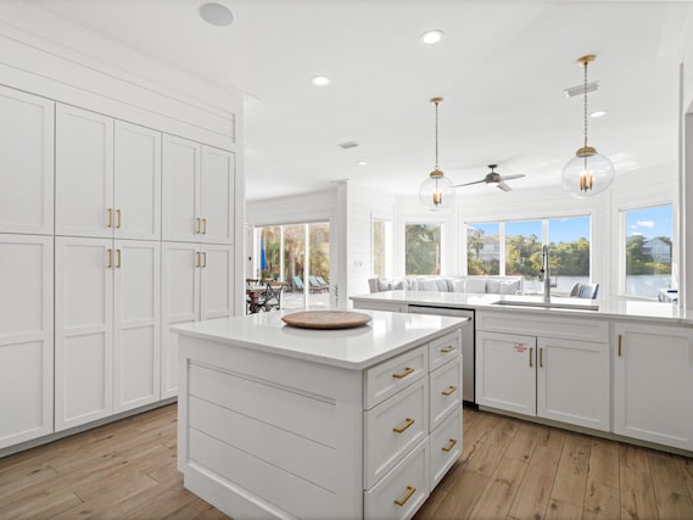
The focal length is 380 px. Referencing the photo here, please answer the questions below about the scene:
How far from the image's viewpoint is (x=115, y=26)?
2425 millimetres

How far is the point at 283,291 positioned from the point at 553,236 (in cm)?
564

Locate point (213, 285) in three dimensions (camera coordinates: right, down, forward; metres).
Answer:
(-1.16, 0.22, 3.26)

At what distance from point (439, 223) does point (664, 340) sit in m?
6.50

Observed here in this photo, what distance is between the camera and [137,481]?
1932 mm

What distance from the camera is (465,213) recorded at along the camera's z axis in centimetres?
849

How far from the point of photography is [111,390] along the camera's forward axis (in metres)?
2.59

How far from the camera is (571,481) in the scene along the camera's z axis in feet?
6.58

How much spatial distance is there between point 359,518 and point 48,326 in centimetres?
219

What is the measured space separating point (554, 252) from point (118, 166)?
7652 millimetres

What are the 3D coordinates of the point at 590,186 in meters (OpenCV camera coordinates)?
(1.83, -0.55, 2.90)

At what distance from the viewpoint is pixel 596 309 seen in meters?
2.60

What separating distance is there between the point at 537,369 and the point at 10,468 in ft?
10.7

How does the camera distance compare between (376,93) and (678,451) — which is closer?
(678,451)

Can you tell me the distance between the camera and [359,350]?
1.37m

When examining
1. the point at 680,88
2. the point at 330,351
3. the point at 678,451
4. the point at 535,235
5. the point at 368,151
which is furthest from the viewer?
the point at 535,235

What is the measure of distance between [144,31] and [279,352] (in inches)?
95.0

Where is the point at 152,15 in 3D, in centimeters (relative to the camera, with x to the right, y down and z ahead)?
(-120, -152, 231)

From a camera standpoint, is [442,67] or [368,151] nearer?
[442,67]

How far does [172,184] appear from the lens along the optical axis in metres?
2.96

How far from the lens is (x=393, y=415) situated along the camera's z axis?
145 cm

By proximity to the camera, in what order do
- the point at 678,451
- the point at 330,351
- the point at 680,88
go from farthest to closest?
the point at 680,88 > the point at 678,451 > the point at 330,351
